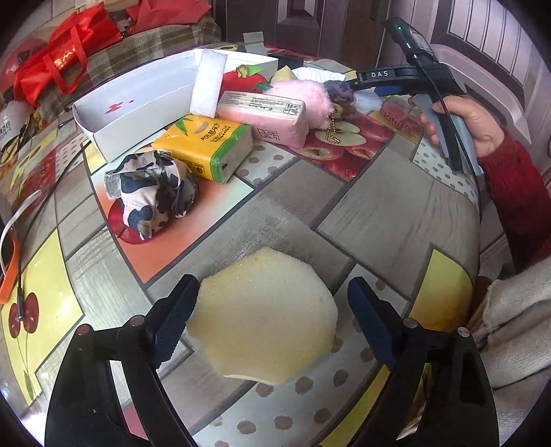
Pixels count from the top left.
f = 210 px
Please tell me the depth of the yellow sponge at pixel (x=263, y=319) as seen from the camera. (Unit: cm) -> 8.5 cm.
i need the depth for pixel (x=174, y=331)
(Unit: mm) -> 71 mm.
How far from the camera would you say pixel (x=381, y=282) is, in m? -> 0.119 m.
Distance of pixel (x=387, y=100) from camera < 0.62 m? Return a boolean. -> True
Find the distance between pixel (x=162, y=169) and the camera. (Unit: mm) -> 122 mm.
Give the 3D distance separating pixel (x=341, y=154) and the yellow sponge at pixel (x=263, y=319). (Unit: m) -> 0.164 m.
